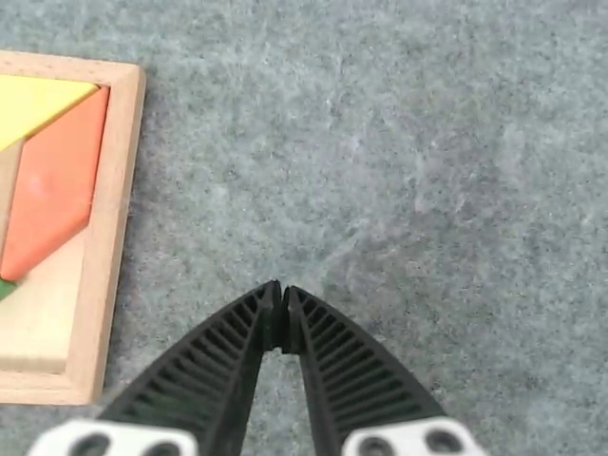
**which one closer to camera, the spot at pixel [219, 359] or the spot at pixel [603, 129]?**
the spot at pixel [219, 359]

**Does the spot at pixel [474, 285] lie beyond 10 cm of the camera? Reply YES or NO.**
YES

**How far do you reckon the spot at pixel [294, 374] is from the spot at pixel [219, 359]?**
~6.9 cm

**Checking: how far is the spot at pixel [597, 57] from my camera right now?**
~20.0 cm

